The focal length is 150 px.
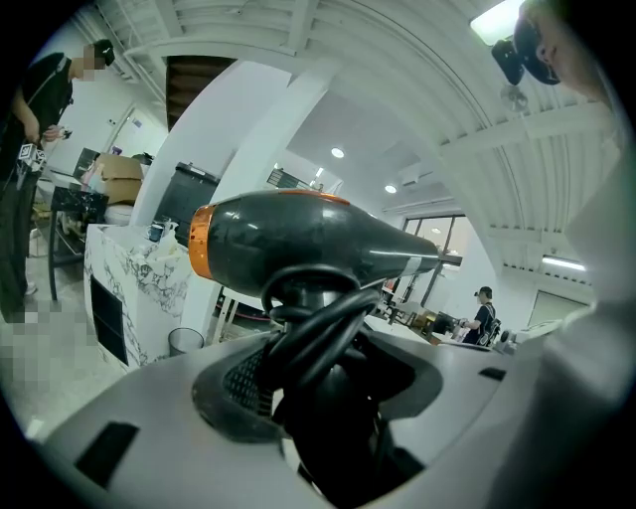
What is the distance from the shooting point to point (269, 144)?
832mm

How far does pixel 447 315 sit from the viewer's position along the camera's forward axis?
3.05 metres

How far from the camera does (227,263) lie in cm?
9.1

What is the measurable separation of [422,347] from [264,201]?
132 mm

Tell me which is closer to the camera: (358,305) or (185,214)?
(358,305)

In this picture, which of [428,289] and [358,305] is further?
[428,289]

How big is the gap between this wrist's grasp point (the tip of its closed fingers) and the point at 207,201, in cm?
135.1

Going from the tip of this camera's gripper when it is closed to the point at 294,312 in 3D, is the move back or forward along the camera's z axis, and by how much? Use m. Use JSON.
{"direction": "back", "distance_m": 0.021}

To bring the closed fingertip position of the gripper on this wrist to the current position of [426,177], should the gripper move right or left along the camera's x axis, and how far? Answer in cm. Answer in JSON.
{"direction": "right", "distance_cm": 387.0}

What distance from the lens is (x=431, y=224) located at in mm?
5712

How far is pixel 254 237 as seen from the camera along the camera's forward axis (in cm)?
8.7

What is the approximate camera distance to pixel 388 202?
6.45 m

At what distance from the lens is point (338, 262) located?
97 mm

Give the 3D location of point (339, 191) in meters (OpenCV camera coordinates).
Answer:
(0.965, -2.911, 6.394)

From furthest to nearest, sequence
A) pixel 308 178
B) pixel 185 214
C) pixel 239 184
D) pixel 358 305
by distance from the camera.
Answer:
pixel 308 178
pixel 185 214
pixel 239 184
pixel 358 305

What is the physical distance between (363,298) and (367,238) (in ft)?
0.14

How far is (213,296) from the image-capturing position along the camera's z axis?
0.90m

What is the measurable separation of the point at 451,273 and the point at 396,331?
16.126ft

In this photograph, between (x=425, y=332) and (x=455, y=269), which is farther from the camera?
(x=455, y=269)

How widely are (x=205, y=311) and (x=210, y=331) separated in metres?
0.30

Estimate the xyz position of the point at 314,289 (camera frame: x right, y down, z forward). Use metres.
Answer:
(-0.002, 0.022, 0.095)

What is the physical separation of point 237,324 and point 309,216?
1.43 metres

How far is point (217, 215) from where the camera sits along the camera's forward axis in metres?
0.09

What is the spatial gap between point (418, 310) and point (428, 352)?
2.75 meters

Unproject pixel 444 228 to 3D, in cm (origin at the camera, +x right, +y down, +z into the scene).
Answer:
(521.9, -115.2, 505.3)

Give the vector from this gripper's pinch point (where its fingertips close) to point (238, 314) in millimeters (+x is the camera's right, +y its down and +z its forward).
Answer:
(-716, 474, 1099)

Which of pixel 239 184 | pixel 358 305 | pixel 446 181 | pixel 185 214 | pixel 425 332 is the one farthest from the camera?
pixel 425 332
